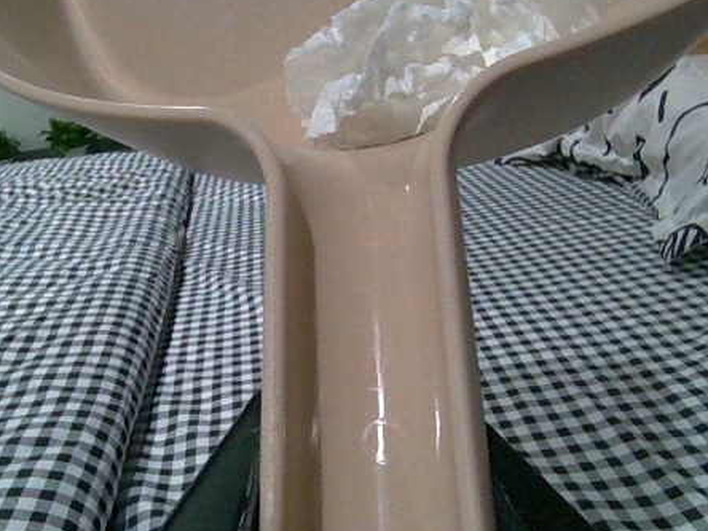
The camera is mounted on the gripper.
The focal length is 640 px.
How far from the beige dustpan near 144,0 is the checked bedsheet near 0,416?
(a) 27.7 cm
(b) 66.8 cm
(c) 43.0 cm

(c) 43.0 cm

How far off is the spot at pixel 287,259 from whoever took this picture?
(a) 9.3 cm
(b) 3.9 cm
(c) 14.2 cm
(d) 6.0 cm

(a) 9.3 cm

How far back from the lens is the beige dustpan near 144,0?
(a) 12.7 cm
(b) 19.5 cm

(b) 19.5 cm

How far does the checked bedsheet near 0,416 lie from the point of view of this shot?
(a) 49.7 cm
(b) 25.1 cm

(a) 49.7 cm

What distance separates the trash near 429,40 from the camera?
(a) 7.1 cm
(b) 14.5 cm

(b) 14.5 cm

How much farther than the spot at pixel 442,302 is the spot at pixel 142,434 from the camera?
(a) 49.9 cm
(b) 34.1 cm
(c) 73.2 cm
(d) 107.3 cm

(a) 49.9 cm

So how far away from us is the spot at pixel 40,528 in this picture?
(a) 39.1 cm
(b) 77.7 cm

(a) 39.1 cm

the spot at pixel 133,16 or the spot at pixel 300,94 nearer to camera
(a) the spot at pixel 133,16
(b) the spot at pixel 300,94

(b) the spot at pixel 300,94

